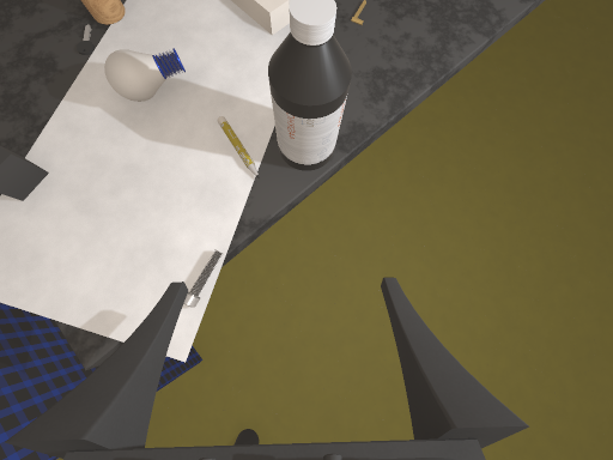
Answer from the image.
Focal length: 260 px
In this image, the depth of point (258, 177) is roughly 29.1 cm.
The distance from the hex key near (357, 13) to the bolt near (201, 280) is 40.7 cm.
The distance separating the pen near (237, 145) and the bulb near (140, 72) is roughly 12.7 cm.
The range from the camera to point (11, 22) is 34.3 cm.
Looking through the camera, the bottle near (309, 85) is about 18.9 cm away.
